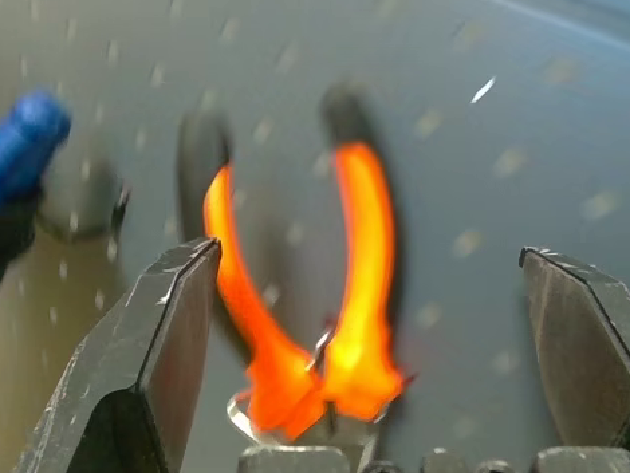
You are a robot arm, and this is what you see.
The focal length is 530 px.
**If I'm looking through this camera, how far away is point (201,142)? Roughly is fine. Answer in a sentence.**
From the viewpoint of this photo, point (201,142) is 137mm away.

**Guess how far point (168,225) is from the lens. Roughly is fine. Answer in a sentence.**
From where the picture was taken, point (168,225) is about 201mm away.

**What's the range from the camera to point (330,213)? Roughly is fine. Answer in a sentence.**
The depth at point (330,213) is 165mm.

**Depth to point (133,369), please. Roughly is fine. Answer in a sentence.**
Along the camera's viewing axis, point (133,369) is 80mm out.

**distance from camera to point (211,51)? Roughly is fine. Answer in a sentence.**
From the lens, point (211,51) is about 179mm away.

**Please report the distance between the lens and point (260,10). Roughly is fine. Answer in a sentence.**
The camera sees point (260,10) at a depth of 167mm.

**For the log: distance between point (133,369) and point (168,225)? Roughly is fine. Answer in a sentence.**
The vector from point (133,369) to point (168,225) has a length of 127mm.

